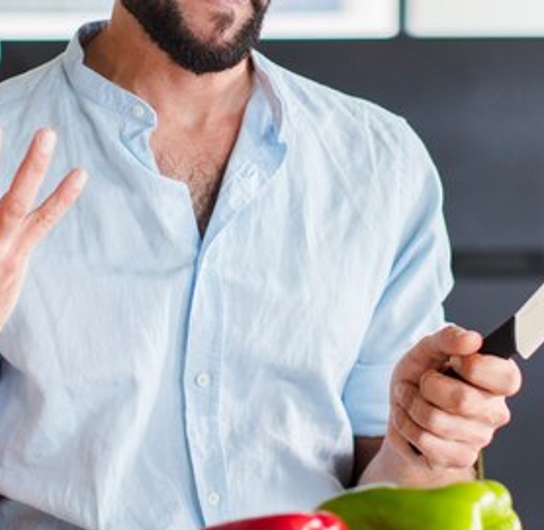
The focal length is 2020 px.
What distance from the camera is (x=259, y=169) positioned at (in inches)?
72.1

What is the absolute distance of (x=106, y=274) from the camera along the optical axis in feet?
5.77

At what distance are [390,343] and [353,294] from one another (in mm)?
71

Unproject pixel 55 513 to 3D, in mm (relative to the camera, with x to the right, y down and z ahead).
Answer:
(-182, 209, 1712)

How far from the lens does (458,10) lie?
8315 millimetres

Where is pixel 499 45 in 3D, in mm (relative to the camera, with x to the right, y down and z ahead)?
(315, -303, 2784)

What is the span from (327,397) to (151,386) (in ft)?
0.53

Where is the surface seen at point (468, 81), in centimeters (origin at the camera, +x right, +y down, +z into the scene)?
(27, -26, 280)

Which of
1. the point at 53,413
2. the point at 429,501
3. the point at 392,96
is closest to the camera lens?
the point at 429,501

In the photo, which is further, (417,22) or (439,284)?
(417,22)

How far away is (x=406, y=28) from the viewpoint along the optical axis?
28.0 feet

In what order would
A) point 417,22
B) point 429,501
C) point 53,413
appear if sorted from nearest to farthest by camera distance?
point 429,501
point 53,413
point 417,22

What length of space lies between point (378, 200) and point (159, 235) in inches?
8.6

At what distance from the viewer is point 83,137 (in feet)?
5.94

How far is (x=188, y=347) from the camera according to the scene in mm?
1752

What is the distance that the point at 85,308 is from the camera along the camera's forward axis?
1.75 metres

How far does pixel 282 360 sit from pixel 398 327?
0.44 ft

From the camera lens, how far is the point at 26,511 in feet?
5.72

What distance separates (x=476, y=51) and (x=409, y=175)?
0.92 m

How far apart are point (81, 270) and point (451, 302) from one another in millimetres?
1213

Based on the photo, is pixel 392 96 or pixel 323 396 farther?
pixel 392 96

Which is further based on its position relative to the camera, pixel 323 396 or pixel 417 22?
pixel 417 22

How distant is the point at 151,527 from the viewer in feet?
5.60
